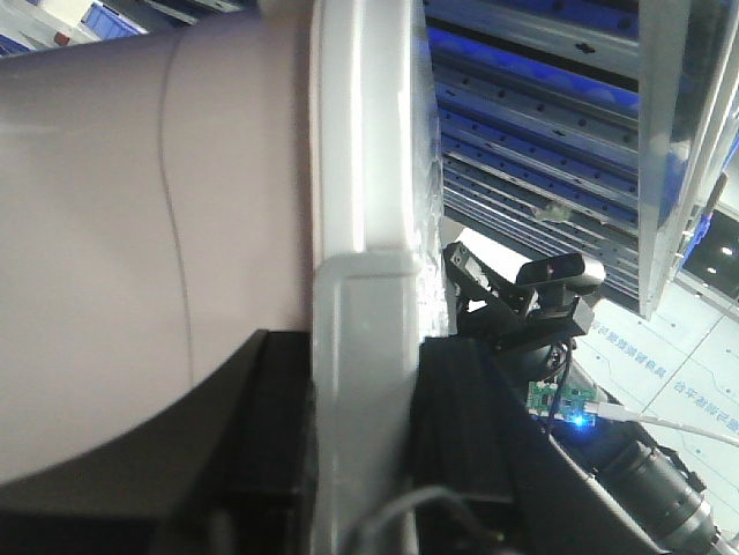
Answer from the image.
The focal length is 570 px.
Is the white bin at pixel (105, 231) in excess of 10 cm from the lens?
yes
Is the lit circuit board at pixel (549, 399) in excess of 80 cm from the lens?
no
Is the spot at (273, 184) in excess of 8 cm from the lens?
yes
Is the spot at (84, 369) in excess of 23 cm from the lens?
no
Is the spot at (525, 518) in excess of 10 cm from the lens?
no
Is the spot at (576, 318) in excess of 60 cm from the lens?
no
